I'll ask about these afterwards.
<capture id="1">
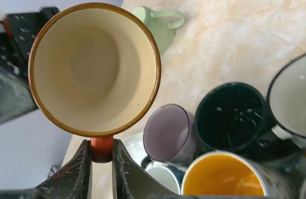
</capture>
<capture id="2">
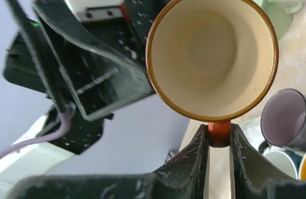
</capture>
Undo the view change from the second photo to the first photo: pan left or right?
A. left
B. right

A.

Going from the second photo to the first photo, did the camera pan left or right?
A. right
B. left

A.

